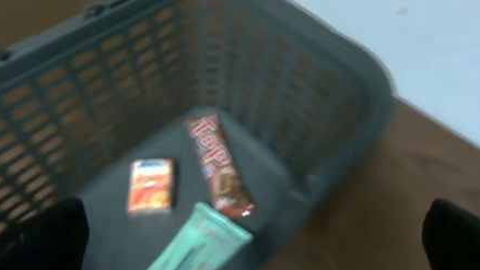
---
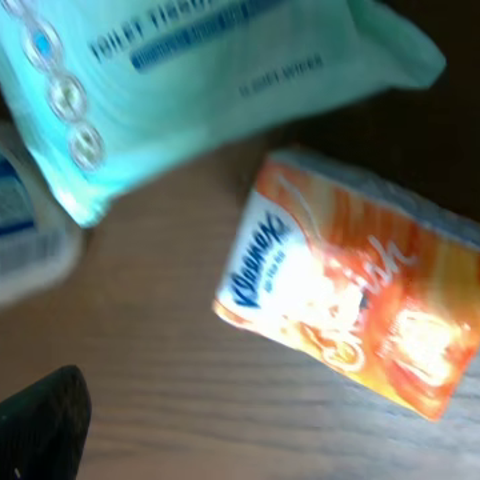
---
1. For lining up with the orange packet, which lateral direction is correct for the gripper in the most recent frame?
Right
